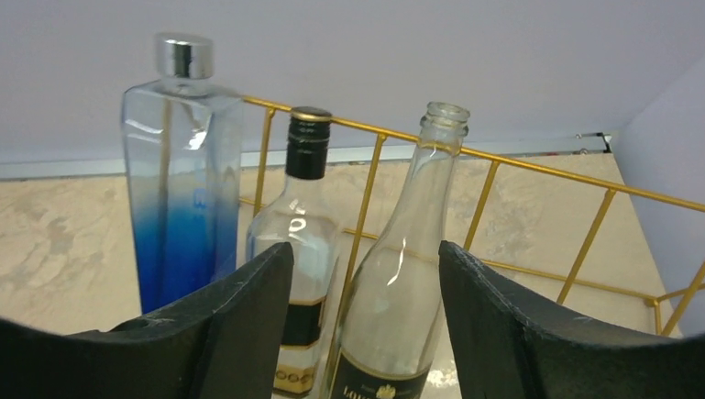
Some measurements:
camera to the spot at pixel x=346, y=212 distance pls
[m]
0.486
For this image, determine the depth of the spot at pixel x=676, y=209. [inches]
18.0
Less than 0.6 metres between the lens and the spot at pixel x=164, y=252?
yes
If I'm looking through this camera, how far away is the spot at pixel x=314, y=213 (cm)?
29.1
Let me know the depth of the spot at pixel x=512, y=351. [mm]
73
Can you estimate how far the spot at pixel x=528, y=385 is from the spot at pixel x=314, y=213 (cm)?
23.2
